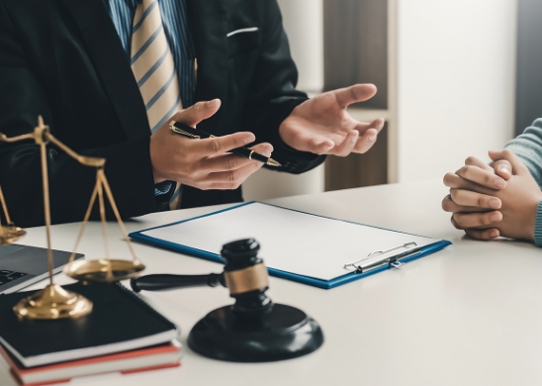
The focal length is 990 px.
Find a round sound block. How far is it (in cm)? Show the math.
Position in the image: (255, 335)
Endpoints: (188, 337), (322, 334)
Size in pixels = √((322 − 188)² + (337 − 334)²) = 134 px
Real size ≈ 11.6 cm
Distance from the camera = focal length × real size / size in pixels = 990 × 11.6 / 134 = 85.7 cm
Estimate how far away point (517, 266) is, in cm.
109.1
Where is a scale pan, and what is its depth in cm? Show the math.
Position in the image: (103, 270)
Endpoints: (63, 271), (144, 267)
Size in pixels = √((144 − 63)² + (271 − 267)²) = 81 px
Real size ≈ 6.7 cm
Distance from the camera = focal length × real size / size in pixels = 990 × 6.7 / 81 = 81.9 cm
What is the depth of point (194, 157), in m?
1.246
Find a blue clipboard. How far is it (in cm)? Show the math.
Position in the image: (280, 272)
Endpoints: (132, 237), (446, 245)
Size in pixels = √((446 − 132)² + (245 − 237)²) = 314 px
Real size ≈ 35.3 cm
Distance from the camera = focal length × real size / size in pixels = 990 × 35.3 / 314 = 111.3 cm
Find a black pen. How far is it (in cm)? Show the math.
Position in the image: (234, 150)
Endpoints: (169, 124), (281, 165)
Size in pixels = √((281 − 169)² + (165 − 124)²) = 119 px
Real size ≈ 15.2 cm
Distance from the camera = focal length × real size / size in pixels = 990 × 15.2 / 119 = 126.5 cm
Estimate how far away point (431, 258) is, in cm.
111.5
